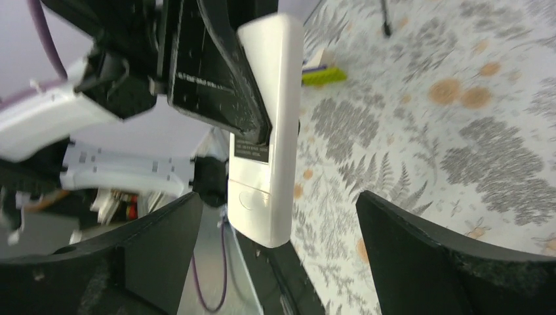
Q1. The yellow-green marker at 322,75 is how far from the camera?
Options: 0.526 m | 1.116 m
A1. 0.526 m

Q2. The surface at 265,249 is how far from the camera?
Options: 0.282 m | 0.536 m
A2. 0.536 m

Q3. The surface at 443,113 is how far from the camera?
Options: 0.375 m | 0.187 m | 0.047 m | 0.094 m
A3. 0.375 m

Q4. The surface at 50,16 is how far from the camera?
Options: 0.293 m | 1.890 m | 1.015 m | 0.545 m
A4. 0.545 m

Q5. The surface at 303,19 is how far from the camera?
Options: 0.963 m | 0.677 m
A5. 0.677 m

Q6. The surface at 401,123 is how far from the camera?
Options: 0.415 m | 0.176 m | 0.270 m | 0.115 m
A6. 0.415 m

